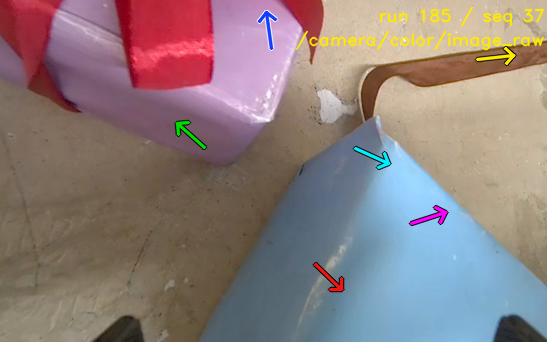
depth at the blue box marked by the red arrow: 4.9 inches
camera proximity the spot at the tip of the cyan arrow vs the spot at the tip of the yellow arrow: the spot at the tip of the cyan arrow
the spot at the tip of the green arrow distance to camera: 5.7 inches
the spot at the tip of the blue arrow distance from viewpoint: 4.9 inches
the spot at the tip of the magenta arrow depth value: 5.6 inches
